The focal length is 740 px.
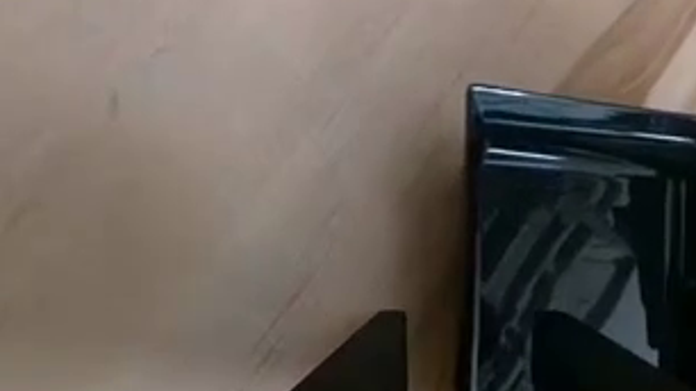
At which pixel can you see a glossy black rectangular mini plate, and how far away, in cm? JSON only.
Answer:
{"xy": [612, 294], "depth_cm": 12.4}

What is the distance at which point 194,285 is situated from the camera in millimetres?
102

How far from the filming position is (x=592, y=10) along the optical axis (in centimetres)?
12.7

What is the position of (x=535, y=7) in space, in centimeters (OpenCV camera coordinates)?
(3.2, -3.2, 12.3)

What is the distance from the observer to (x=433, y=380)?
115 millimetres

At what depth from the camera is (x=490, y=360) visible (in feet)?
0.378

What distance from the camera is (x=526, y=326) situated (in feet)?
0.388

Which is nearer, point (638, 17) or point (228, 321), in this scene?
point (228, 321)

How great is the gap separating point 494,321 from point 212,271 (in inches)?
1.77

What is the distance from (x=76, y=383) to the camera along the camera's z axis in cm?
9.7

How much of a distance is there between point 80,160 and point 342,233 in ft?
0.121

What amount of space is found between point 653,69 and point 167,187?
89 mm

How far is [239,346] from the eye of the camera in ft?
0.342

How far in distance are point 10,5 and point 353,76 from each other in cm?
4.6

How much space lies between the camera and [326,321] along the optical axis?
109 mm

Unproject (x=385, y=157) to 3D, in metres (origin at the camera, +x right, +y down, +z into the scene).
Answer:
(0.006, -0.006, 0.113)

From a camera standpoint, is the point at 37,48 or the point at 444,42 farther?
the point at 444,42
